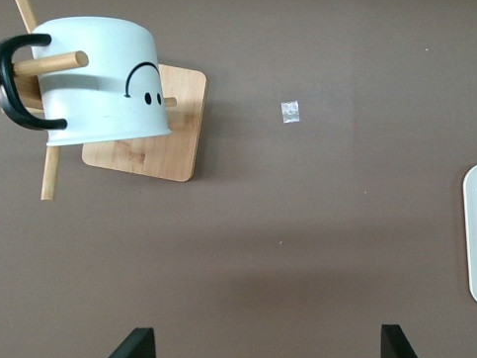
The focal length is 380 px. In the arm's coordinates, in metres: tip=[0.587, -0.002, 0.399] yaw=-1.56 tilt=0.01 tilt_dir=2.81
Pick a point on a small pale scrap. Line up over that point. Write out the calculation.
Small pale scrap: at (289, 109)
Spot straight below the gripper: (289, 205)
Gap right in the picture ≈ 0.004 m
Gap up in the picture ≈ 0.140 m
Picture right, in the arm's axes = (cos(yaw), sin(yaw)) = (cos(-1.56), sin(-1.56)) = (0.011, -1.000)
Picture up, in the arm's axes = (-sin(yaw), cos(yaw)) = (1.000, 0.011)
Move = gap right · picture right + gap up · picture up = 0.004 · (0.011, -1.000) + 0.140 · (1.000, 0.011) = (0.140, -0.002) m
Goal = tip + move = (0.587, -0.002) + (0.140, -0.002) = (0.727, -0.004) m
Distance to move = √(0.140² + (-0.002)²) = 0.140 m
Lined up already (within 0.02 m)? 0.140 ≥ 0.02, so no
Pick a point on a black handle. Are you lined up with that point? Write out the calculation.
Black handle: at (0, 62)
Spot straight below the gripper: (289, 205)
Gap right in the picture ≈ -0.172 m
Gap up in the picture ≈ 0.137 m
Picture right, in the arm's axes = (cos(yaw), sin(yaw)) = (cos(-1.56), sin(-1.56)) = (0.011, -1.000)
Picture up, in the arm's axes = (-sin(yaw), cos(yaw)) = (1.000, 0.011)
Move = gap right · picture right + gap up · picture up = -0.172 · (0.011, -1.000) + 0.137 · (1.000, 0.011) = (0.135, 0.174) m
Goal = tip + move = (0.587, -0.002) + (0.135, 0.174) = (0.722, 0.172) m
Distance to move = √(0.135² + 0.174²) = 0.220 m
Lined up (within 0.02 m)? 0.220 ≥ 0.02, so no
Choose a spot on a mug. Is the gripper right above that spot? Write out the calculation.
Mug: at (110, 99)
Spot straight below the gripper: (289, 205)
Gap right in the picture ≈ -0.122 m
Gap up in the picture ≈ 0.118 m
Picture right, in the arm's axes = (cos(yaw), sin(yaw)) = (cos(-1.56), sin(-1.56)) = (0.011, -1.000)
Picture up, in the arm's axes = (-sin(yaw), cos(yaw)) = (1.000, 0.011)
Move = gap right · picture right + gap up · picture up = -0.122 · (0.011, -1.000) + 0.118 · (1.000, 0.011) = (0.117, 0.123) m
Goal = tip + move = (0.587, -0.002) + (0.117, 0.123) = (0.704, 0.121) m
Distance to move = √(0.117² + 0.123²) = 0.170 m
Lined up (within 0.02 m)? 0.170 ≥ 0.02, so no
